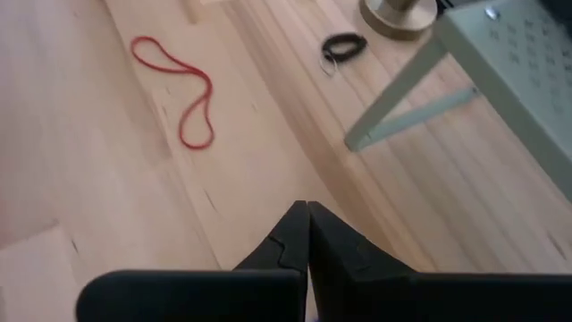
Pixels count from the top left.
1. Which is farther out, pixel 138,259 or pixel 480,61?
pixel 138,259
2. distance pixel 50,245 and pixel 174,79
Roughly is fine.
17 cm
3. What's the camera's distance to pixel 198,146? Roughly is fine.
26 cm
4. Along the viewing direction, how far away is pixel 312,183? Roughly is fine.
26 cm
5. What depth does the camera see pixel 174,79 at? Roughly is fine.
28 cm
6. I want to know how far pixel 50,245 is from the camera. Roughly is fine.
21 cm
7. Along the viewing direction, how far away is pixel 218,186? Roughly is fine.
25 cm
